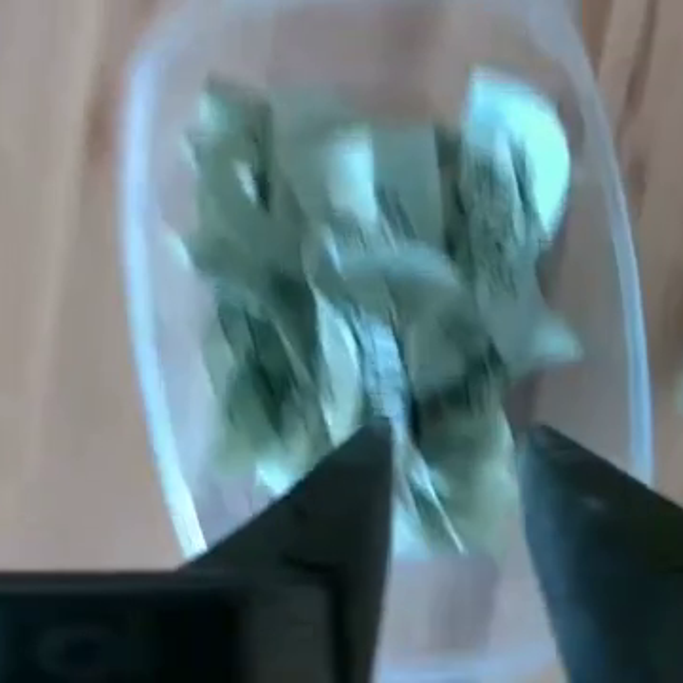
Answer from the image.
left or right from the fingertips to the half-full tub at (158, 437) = left
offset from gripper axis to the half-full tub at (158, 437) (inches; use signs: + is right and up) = [-3.1, -1.0]
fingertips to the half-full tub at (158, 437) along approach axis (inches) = 2.0
